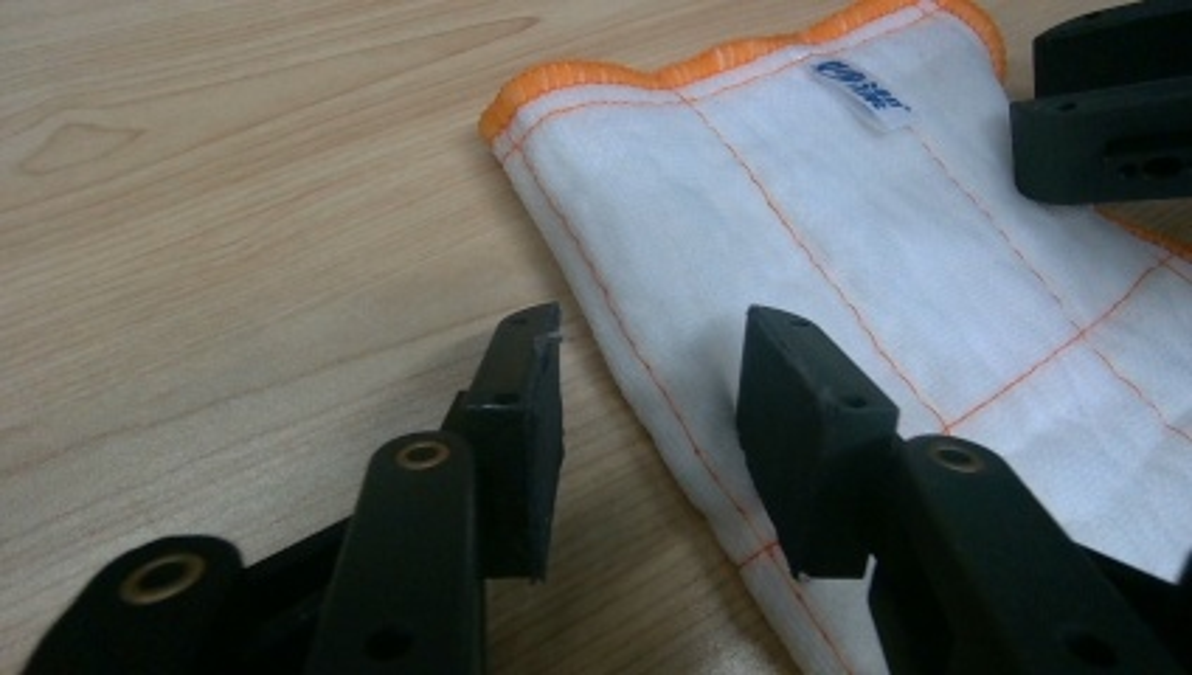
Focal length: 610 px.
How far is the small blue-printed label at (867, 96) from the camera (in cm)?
14.7
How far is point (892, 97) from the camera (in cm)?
14.4
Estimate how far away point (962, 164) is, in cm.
14.2
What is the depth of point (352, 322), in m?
0.11
